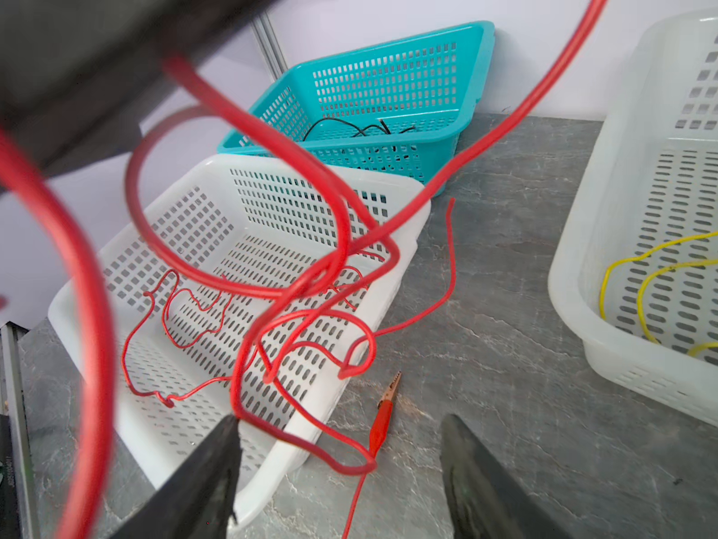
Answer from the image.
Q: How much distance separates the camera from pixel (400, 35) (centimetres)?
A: 51.0 cm
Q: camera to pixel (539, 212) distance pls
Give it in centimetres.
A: 33.7 cm
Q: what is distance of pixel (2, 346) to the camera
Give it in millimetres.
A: 468 mm
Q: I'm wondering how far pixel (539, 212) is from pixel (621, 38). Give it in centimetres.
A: 22.5 cm
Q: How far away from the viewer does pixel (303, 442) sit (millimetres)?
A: 162 mm
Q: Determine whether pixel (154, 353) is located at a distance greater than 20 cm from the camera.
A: Yes
